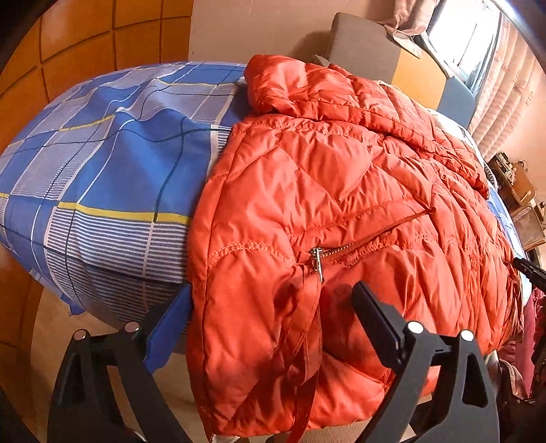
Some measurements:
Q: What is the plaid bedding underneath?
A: A red-orange garment with a zipper
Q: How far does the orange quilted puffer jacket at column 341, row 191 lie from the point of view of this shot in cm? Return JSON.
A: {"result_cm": 16.3}
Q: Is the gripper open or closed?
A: The gripper is open, with its fingers spread apart.
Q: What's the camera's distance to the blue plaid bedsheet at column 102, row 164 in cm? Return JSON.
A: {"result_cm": 16.9}
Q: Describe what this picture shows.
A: A red-orange garment with a zipper lies spread over a bed with blue, white and yellow plaid bedding, with black gripper fingers in the foreground.
